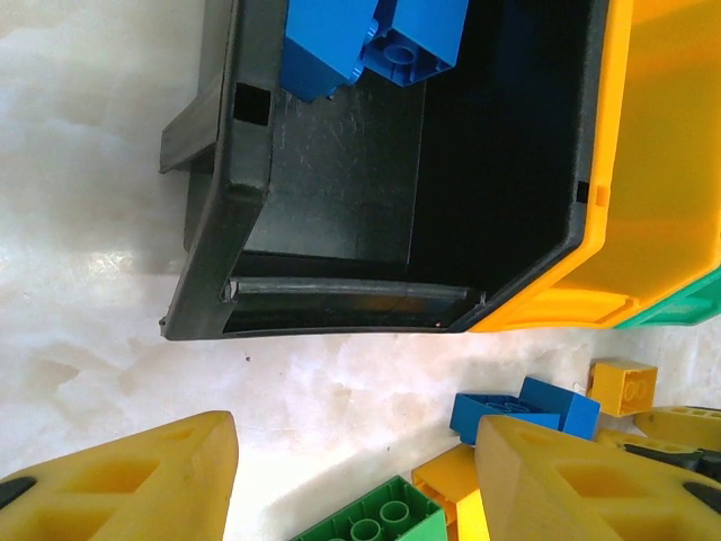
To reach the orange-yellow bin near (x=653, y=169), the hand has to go right.
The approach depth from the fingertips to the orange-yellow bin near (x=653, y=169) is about 16.4 centimetres.
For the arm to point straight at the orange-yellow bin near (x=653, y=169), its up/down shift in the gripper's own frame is 2.0 centimetres up.
